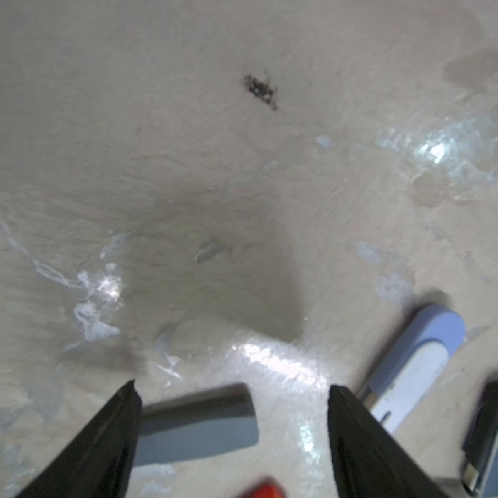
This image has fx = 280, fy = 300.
* **jaw alignment to the whitish usb flash drive (centimetres; positive means right and up):** 6.7, 0.1
* **the whitish usb flash drive axial distance ahead of gripper (centimetres):** 1.4
